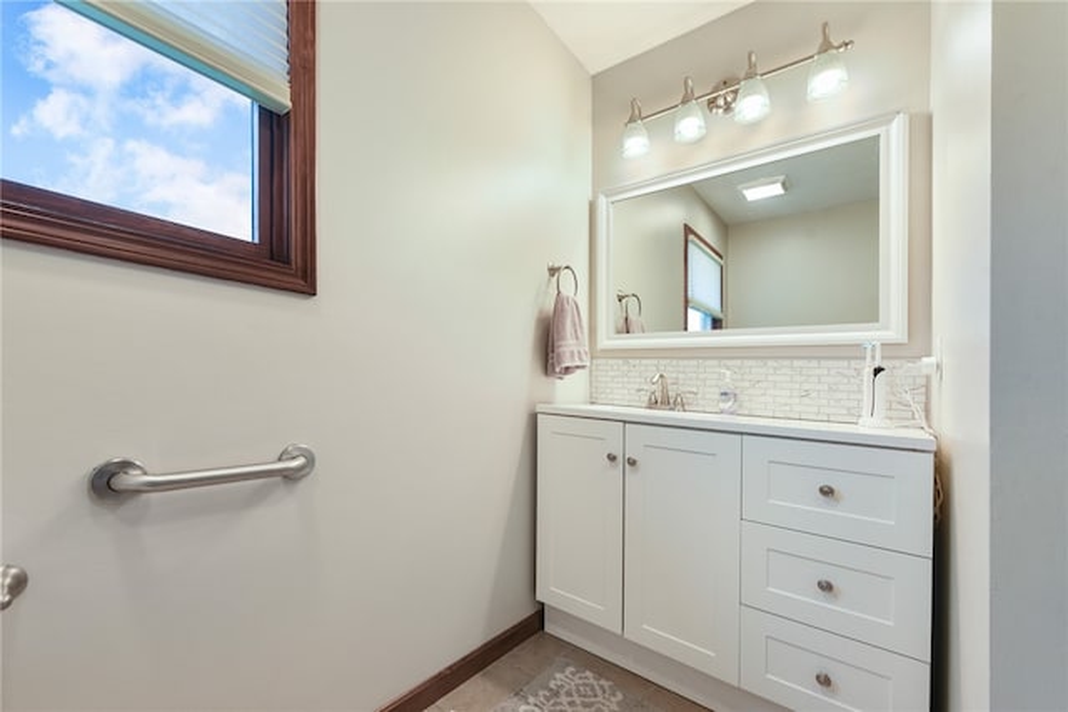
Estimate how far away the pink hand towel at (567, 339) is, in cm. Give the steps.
Opposite edges: (561, 291), (561, 377)
Real size ≈ 35.8 cm
Apparent size = 377 − 291 = 86 px
Focal length ≈ 420 px
Distance = focal length × real size ÷ apparent size = 420 × 35.8 ÷ 86 = 174.8 cm
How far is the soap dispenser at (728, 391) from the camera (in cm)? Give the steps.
Opposite edges: (727, 369), (727, 414)
Real size ≈ 17.1 cm
Apparent size = 414 − 369 = 45 px
Distance = focal length × real size ÷ apparent size = 420 × 17.1 ÷ 45 = 159.6 cm
